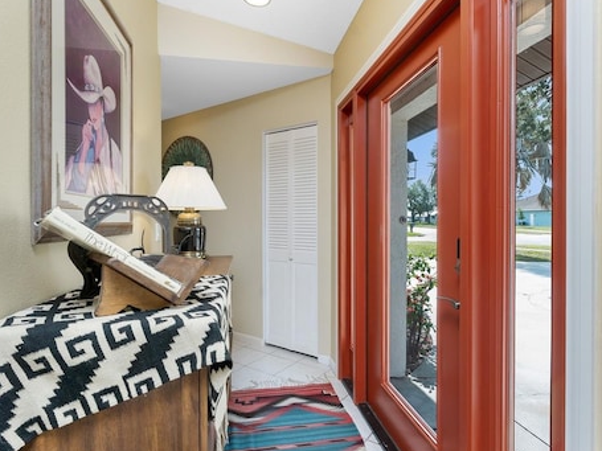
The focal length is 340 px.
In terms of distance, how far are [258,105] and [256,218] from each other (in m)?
1.10

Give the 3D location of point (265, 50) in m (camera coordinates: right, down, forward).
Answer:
(-0.27, -1.32, 2.55)

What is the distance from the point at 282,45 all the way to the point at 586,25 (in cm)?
225

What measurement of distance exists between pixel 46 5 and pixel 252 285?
274 centimetres

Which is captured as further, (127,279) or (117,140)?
(117,140)

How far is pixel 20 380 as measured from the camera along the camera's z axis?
26.2 inches

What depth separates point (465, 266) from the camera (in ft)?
3.76

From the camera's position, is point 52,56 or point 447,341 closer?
point 52,56

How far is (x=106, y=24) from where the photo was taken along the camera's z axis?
139cm

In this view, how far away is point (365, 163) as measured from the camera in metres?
2.23

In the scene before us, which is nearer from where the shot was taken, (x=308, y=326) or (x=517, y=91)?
(x=517, y=91)

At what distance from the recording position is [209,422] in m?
0.85

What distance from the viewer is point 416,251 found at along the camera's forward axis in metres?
1.70

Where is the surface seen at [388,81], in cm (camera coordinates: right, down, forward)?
(49, -81, 189)

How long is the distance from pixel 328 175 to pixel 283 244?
80 cm

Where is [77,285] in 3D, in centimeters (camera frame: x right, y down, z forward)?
(-76, 20, 116)

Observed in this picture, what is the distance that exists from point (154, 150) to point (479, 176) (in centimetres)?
189

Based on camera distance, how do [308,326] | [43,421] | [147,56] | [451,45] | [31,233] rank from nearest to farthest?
[43,421] → [31,233] → [451,45] → [147,56] → [308,326]

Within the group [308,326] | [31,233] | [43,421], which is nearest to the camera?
[43,421]

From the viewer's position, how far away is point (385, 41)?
1.70 m

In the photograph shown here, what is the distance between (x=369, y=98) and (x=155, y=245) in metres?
1.66

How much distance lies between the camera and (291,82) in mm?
2958

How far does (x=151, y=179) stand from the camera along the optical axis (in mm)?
2136
